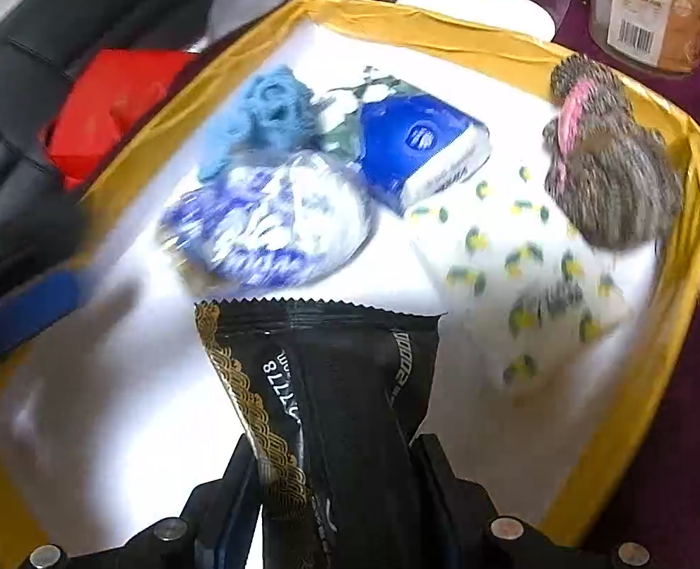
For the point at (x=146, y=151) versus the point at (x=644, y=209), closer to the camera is the point at (x=644, y=209).
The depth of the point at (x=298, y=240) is 6.5 inches.
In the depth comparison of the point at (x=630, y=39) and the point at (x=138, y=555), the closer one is the point at (x=138, y=555).
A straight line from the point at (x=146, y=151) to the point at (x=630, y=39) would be 11.1 inches long.
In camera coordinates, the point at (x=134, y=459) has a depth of 6.4 inches.
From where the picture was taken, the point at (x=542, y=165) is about 6.5 inches away.
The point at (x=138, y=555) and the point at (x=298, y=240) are 4.9 inches apart.
